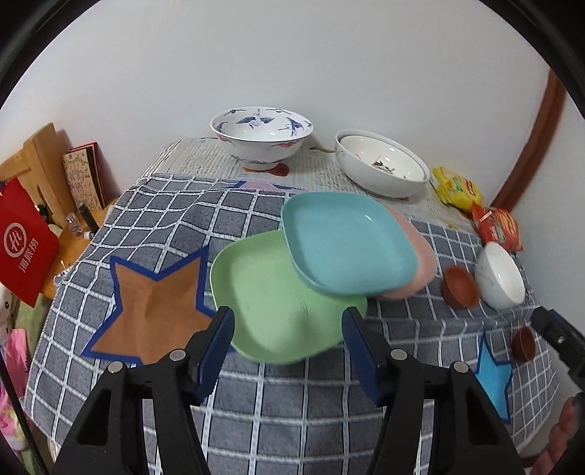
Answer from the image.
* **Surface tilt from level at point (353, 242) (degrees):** 10
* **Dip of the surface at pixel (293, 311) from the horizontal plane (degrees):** 4
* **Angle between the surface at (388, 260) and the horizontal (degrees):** 30
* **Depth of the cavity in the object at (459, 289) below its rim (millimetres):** 18
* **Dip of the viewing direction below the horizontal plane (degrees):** 47
